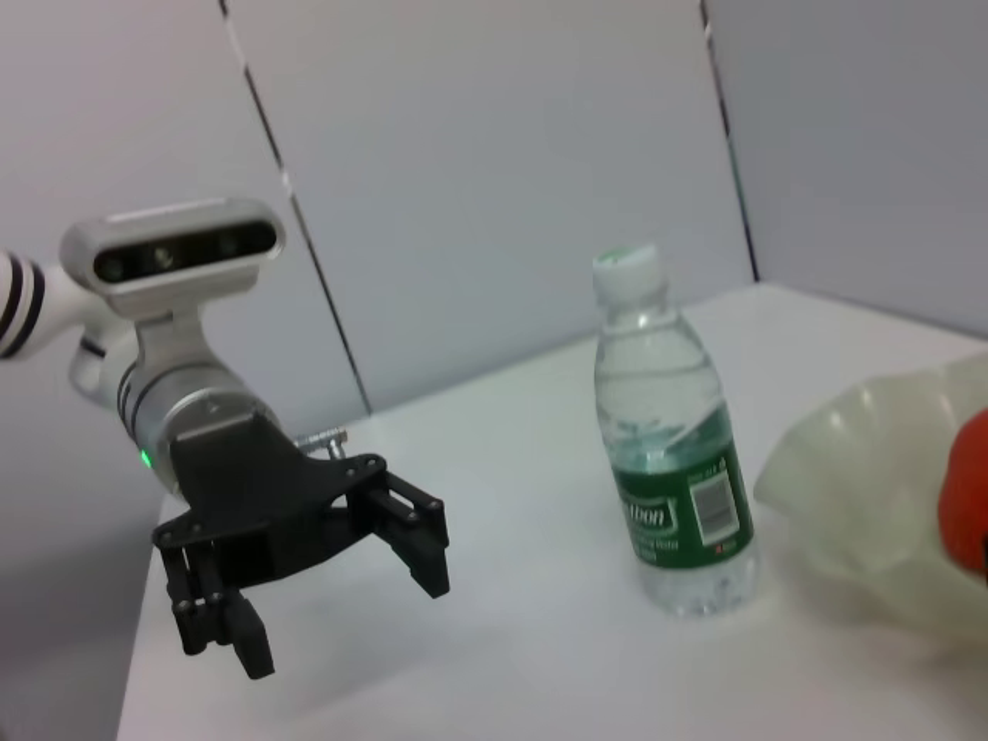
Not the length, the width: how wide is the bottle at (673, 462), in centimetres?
5.7 centimetres.
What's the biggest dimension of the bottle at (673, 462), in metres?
0.179 metres.
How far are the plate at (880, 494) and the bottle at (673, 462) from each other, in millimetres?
136 millimetres.
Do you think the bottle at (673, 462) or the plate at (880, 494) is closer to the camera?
The bottle.
